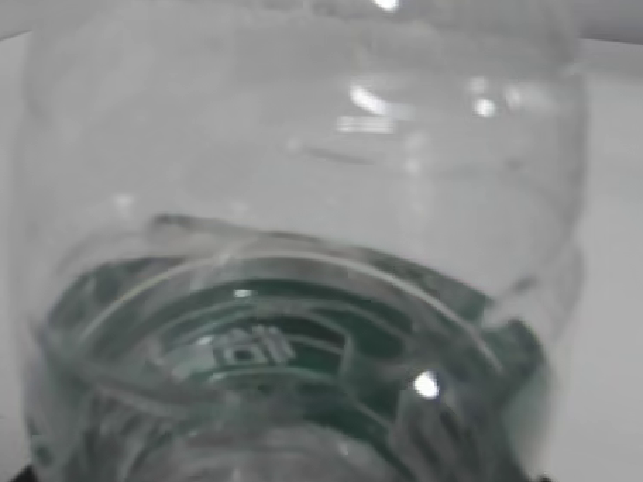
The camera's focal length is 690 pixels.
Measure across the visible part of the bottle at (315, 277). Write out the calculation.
True size ≈ 21.0 cm
Endpoints: (13, 277), (580, 277)
Apparent size = 580 - 13 = 567 px
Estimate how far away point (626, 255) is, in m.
0.28
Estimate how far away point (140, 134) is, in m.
0.35
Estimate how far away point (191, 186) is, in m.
0.31
